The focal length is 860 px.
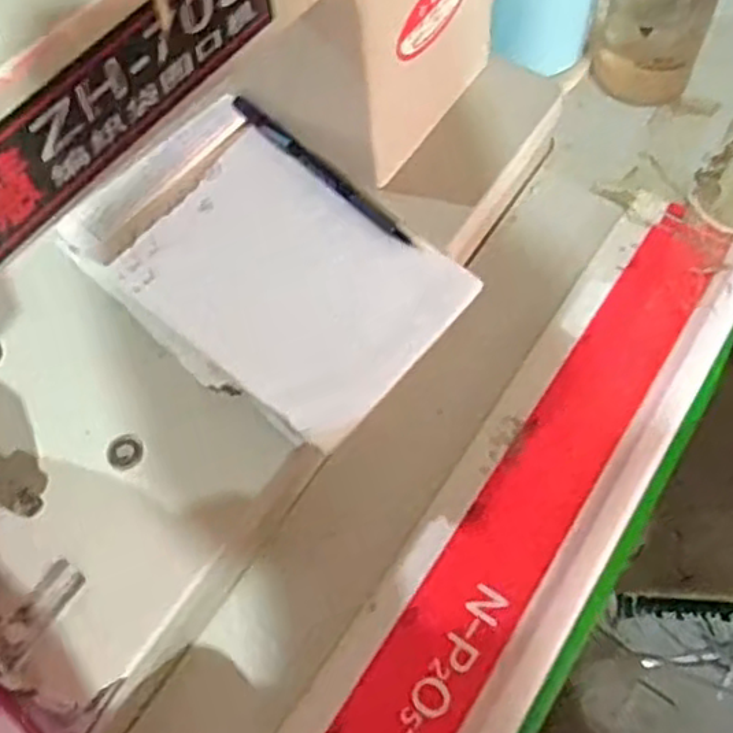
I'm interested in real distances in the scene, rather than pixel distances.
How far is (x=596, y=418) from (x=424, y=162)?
182 millimetres

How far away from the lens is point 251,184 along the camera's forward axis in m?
0.48

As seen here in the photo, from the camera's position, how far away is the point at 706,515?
0.94 metres

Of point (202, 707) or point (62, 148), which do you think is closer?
point (62, 148)

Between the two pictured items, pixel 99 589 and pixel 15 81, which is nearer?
pixel 15 81

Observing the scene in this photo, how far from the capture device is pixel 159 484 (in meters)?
0.42

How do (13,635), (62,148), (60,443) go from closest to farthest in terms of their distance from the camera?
(62,148) < (13,635) < (60,443)

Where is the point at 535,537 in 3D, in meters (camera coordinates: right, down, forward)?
(0.087, 0.088, 0.448)

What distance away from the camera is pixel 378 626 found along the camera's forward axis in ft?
1.42

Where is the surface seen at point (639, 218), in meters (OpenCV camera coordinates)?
(0.173, -0.094, 0.533)

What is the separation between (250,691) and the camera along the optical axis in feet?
1.40

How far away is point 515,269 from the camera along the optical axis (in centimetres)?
51.9

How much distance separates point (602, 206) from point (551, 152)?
2.08 inches

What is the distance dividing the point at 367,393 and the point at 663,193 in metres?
0.25

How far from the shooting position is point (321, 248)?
1.514ft

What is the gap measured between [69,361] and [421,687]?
23.9cm

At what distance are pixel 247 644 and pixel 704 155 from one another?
413mm

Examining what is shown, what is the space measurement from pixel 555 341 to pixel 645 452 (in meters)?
0.08

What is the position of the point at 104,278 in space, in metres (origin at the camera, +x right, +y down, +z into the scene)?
(-0.141, -0.048, 0.462)

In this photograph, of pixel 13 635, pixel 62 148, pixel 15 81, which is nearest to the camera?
pixel 15 81

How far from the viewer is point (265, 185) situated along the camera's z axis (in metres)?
0.48

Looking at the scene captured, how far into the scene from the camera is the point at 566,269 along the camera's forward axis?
0.52 m

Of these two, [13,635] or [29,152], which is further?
[13,635]
